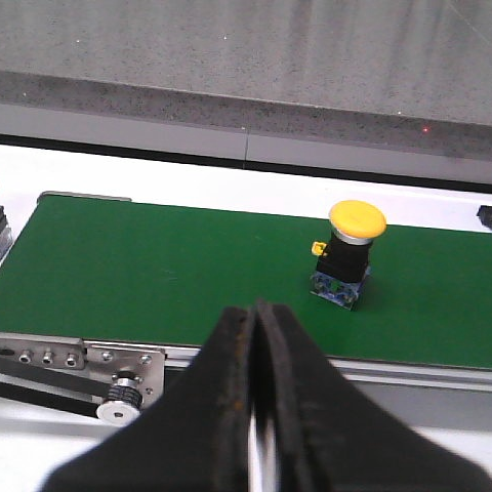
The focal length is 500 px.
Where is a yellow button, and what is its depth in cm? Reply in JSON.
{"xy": [357, 219], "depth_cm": 32.5}
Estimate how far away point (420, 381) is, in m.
0.342
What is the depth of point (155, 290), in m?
0.362
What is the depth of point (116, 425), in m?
0.353
